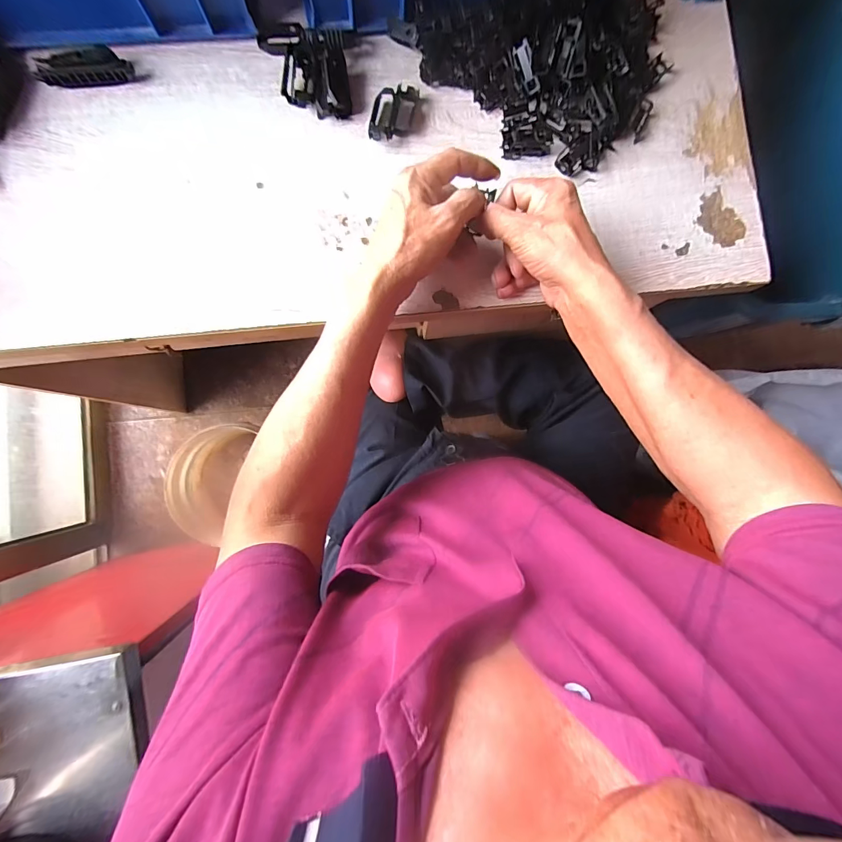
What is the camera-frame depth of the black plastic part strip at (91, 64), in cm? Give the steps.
Edge pixels: (34, 74), (133, 64)
Actual size across the view ≈ 8.9 cm
Size in pixels = sqrt((133 - 34)^2 + (74 - 64)^2) = 100 px
Focal length ≈ 400 px
Distance = focal length * actual size / size in pixels = 400 * 8.9 / 100 = 35.6 cm
